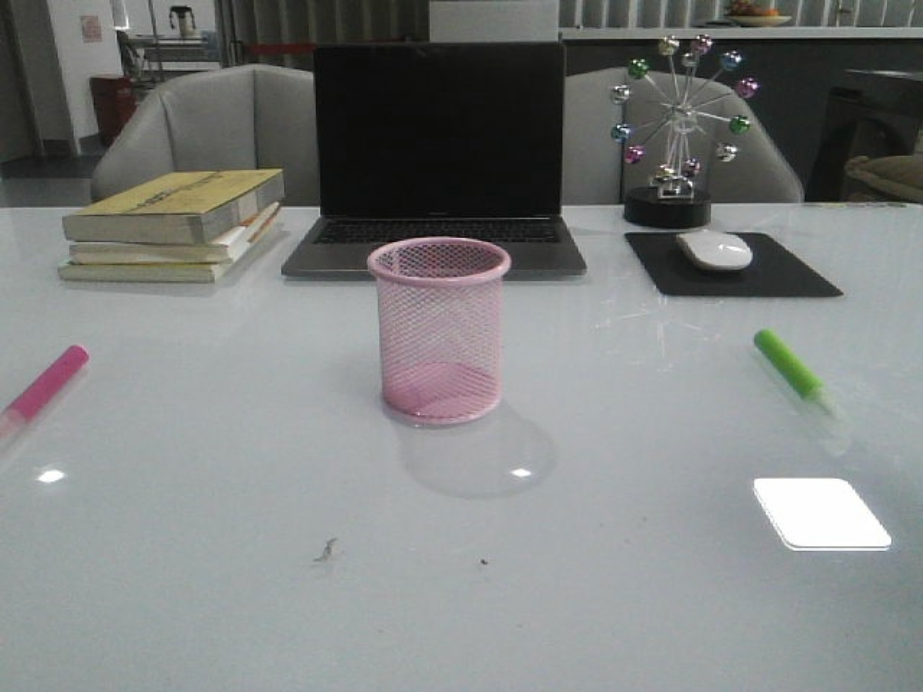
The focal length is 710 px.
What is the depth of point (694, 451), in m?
0.427
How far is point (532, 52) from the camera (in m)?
0.848
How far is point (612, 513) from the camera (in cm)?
37.3
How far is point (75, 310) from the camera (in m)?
0.641
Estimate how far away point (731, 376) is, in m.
0.516
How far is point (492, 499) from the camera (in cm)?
38.5
